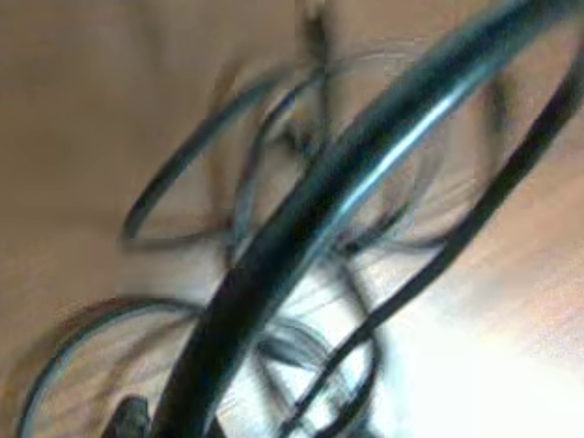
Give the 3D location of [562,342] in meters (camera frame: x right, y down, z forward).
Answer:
(0.188, 0.088, 0.473)

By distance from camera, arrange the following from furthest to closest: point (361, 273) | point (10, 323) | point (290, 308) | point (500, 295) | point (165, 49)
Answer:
point (500, 295), point (361, 273), point (290, 308), point (165, 49), point (10, 323)

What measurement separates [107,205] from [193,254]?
51mm

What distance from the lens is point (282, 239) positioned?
69 mm

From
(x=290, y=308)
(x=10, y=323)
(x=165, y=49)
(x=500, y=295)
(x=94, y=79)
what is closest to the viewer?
(x=10, y=323)

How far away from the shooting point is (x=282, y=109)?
34.6 cm

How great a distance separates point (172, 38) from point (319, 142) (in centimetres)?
10.5

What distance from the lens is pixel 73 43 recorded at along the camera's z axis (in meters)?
0.276

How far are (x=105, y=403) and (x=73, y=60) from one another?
0.162 m

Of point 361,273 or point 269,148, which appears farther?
point 361,273

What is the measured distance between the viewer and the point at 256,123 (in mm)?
334

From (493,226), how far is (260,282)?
39.7 centimetres

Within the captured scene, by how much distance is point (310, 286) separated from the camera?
1.133 feet

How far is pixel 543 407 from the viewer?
0.453 metres

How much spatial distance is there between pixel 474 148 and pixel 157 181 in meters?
0.237

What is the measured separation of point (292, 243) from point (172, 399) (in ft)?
0.081

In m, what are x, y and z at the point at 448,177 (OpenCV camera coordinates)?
(0.099, -0.027, 0.421)

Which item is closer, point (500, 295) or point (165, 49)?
point (165, 49)

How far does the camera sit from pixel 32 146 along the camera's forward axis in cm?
26.0

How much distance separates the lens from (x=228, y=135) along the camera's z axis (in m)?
0.323

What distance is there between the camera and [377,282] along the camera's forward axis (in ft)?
1.230

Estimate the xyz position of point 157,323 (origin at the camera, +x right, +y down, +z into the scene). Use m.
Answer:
(-0.065, 0.051, 0.288)

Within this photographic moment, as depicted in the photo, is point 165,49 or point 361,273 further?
point 361,273
